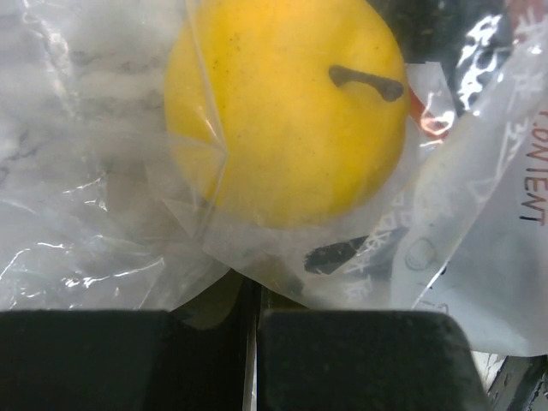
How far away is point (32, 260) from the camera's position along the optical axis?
107 millimetres

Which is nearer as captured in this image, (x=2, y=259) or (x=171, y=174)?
(x=2, y=259)

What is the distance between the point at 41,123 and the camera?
0.108 meters

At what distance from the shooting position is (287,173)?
0.111 meters

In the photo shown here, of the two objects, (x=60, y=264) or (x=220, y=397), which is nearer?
(x=220, y=397)

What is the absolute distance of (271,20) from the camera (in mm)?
110

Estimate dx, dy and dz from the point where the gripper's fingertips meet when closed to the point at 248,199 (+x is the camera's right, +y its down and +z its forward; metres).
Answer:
(-0.003, -0.022, -0.032)

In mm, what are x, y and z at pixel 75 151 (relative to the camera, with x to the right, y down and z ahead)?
(-69, -20, 114)

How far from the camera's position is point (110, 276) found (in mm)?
120

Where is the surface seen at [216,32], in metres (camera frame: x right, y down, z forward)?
(-0.020, -0.060, 0.112)

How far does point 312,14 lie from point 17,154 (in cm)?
10.5

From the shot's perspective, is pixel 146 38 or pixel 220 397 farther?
pixel 146 38

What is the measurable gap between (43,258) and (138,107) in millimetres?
62

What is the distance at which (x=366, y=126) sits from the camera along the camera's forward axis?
11.1 cm

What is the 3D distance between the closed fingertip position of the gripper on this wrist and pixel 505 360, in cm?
28.9

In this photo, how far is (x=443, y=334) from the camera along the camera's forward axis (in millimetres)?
32

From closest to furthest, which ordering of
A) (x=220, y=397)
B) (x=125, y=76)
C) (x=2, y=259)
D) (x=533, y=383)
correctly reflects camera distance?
(x=220, y=397) → (x=2, y=259) → (x=125, y=76) → (x=533, y=383)

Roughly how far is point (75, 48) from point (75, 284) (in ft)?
0.266

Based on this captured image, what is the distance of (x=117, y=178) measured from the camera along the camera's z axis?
0.398 ft

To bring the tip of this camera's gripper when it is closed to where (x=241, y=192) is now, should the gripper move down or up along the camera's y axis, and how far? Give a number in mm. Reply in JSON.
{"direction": "up", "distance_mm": 25}

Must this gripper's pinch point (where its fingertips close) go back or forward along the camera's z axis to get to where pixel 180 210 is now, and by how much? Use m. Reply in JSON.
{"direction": "back", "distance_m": 0.020}

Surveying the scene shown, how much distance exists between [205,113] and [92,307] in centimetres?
7.8

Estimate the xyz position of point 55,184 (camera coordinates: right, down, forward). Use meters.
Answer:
(-0.074, -0.008, 0.111)

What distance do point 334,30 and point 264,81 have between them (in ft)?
0.095

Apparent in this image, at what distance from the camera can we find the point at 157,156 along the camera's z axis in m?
0.129

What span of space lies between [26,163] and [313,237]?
9.6cm

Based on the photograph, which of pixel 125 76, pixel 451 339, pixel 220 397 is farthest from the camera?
pixel 125 76
